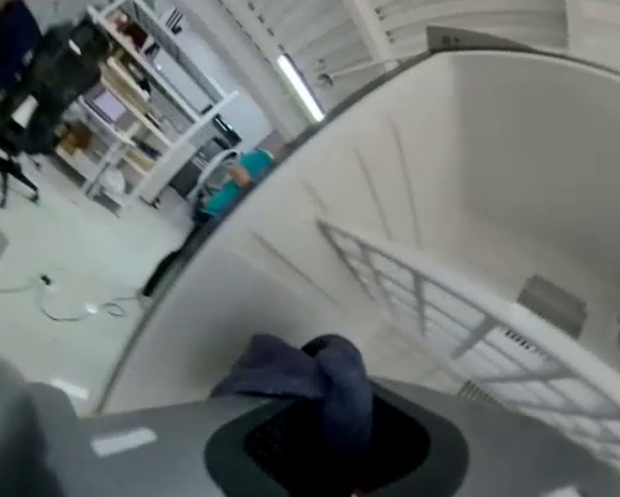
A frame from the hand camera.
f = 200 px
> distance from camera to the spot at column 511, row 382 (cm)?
7.0 cm.
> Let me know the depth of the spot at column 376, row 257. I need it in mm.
That's 108 mm.
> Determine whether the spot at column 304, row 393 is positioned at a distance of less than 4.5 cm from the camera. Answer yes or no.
No.
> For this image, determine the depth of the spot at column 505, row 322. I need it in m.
Close to 0.047 m.
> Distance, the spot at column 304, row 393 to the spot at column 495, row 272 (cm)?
roughly 24.7 cm
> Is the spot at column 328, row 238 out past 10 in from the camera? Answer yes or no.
No.
